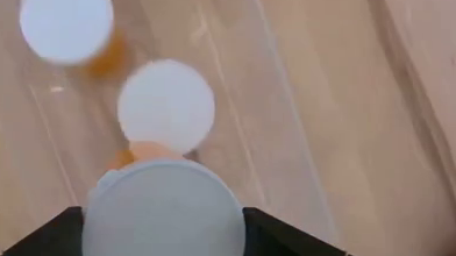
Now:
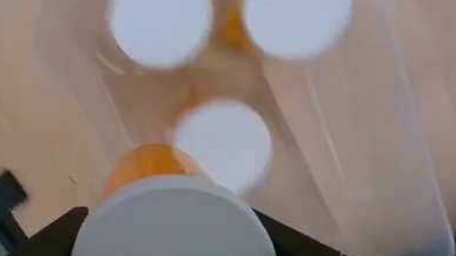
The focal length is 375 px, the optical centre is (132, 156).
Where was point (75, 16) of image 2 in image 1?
[17, 57]
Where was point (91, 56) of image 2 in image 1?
[27, 95]
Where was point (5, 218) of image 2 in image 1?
out of view
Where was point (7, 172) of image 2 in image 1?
out of view
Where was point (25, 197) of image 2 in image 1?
out of view
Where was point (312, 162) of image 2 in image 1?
hidden
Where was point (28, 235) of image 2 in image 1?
out of view
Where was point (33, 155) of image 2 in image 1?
out of view
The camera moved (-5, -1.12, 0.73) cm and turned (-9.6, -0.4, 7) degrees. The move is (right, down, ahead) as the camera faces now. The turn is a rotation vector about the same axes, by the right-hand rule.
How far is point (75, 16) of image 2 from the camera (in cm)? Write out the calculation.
Match in image 1: (17, 57)
Lens distortion: small
With the camera's turn undone = (17, 57) rotated by (9.6, 0.4, -7) degrees = (-3, 2)
Disparity in x = -3 - 75 = -78 px
Pixels from centre = -3 - 132 = -135 px
Depth = (focal length * move right - pixels from centre * move ahead) / disparity = (375 * (-5) - (-135) * 0.73) / (-78) = (-1875 - (-98.55)) / (-78) = -1776.45 / (-78) = 22.8 cm
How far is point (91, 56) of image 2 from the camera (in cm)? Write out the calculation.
Match in image 1: (27, 95)
Lens distortion: small
With the camera's turn undone = (27, 95) rotated by (9.6, 0.4, -7) degrees = (15, 42)
Disparity in x = 15 - 91 = -76 px
Pixels from centre = 15 - 132 = -117 px
Depth = (focal length * move right - pixels from centre * move ahead) / disparity = (375 * (-5) - (-117) * 0.73) / (-76) = (-1875 - (-85.41)) / (-76) = -1789.59 / (-76) = 23.5 cm
